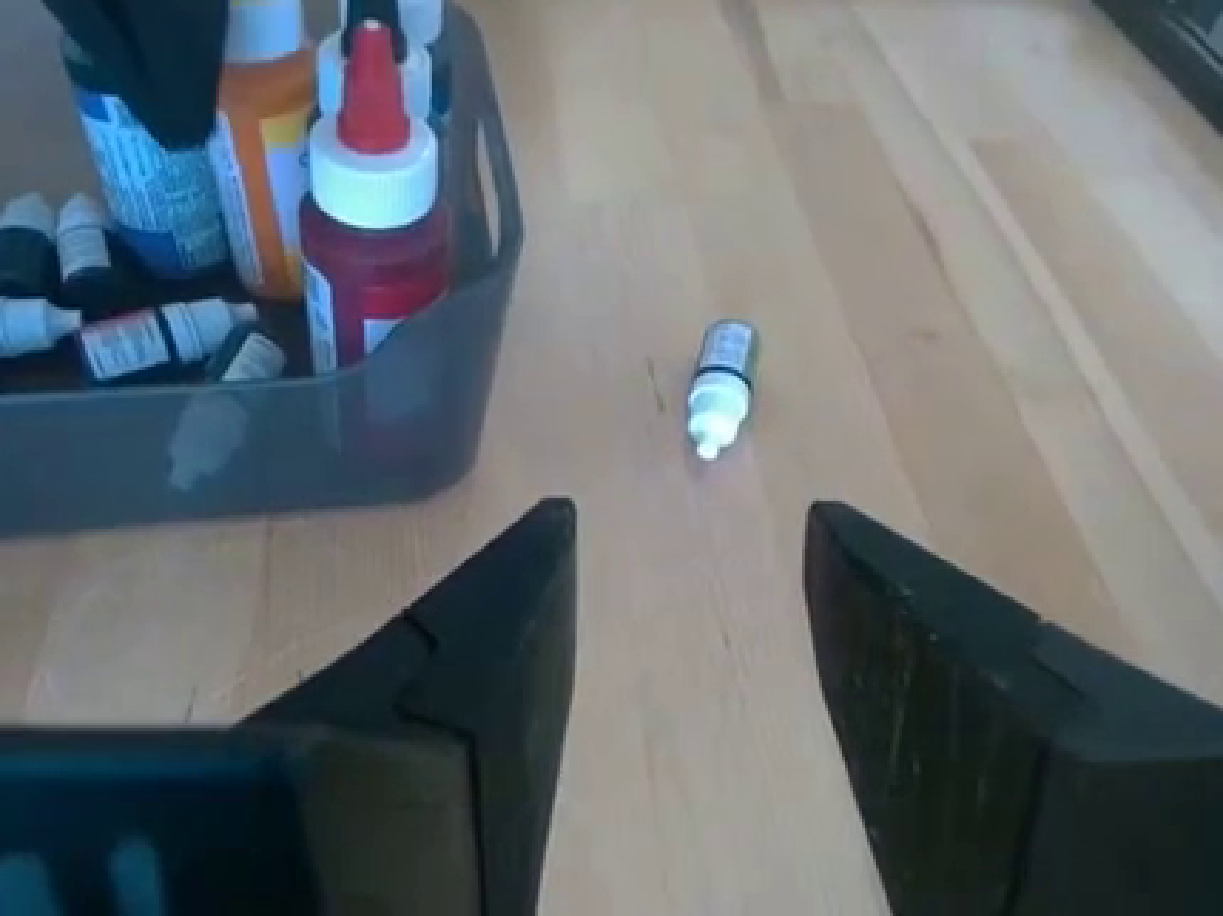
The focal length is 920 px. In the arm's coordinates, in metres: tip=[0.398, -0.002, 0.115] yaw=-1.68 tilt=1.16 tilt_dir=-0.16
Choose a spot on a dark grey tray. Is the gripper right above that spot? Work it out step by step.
Dark grey tray: at (132, 448)
Going straight down, the gripper lands at: (602, 887)
Offset right in the picture ≈ -0.111 m
Offset up in the picture ≈ 0.073 m
Picture right, in the arm's axes = (cos(yaw), sin(yaw)) = (cos(-1.68), sin(-1.68)) = (-0.109, -0.994)
Picture up, in the arm's axes = (-sin(yaw), cos(yaw)) = (0.994, -0.109)
Move = offset right · picture right + offset up · picture up = -0.111 · (-0.109, -0.994) + 0.073 · (0.994, -0.109) = (0.085, 0.102) m
Target = tip + move = (0.398, -0.002) + (0.085, 0.102) = (0.483, 0.100) m
Distance to move = √(0.085² + 0.102²) = 0.133 m
Lined up (within 0.02 m)? 0.133 ≥ 0.02, so no
